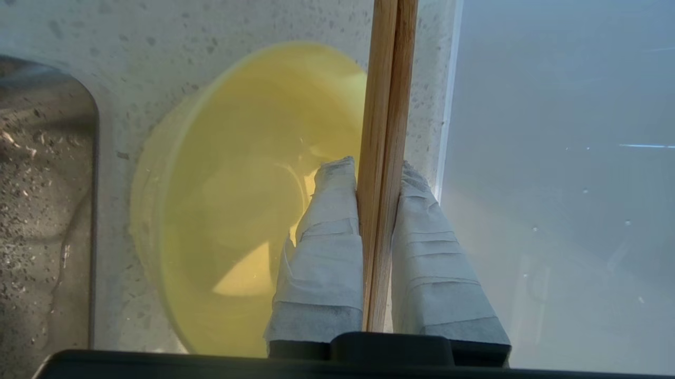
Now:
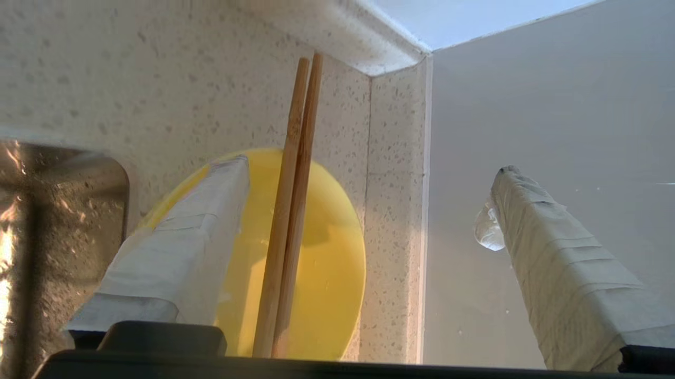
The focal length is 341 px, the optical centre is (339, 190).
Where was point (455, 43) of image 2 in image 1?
out of view
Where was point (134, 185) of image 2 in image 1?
[106, 115]
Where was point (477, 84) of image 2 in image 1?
[517, 20]
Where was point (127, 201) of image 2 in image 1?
[98, 137]
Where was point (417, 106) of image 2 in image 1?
[443, 41]
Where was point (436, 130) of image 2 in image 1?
[462, 72]
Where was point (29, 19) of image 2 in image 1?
out of view
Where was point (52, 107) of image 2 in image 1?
out of view
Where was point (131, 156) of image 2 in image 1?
[99, 75]
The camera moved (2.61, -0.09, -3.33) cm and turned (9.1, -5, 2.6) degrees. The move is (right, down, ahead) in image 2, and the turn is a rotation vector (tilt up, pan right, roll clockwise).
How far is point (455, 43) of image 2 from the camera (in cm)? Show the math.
Same point in image 1: out of view, so can't triangulate
Estimated depth: about 26.7 cm
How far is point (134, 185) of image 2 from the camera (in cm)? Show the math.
Same point in image 1: (106, 115)
Lens distortion: small
With the camera's turn undone = (106, 115) rotated by (-9.1, 5, -2.6) degrees = (149, 182)
Disparity in x = 149 - 134 = 15 px
Pixels from centre = 149 - 339 = -190 px
Depth = (focal length * move right - pixels from centre * move ahead) / disparity = (341 * 2.61 - (-190) * (-3.33)) / 15 = (890.01 - 632.7) / 15 = 257.31 / 15 = 17.2 cm
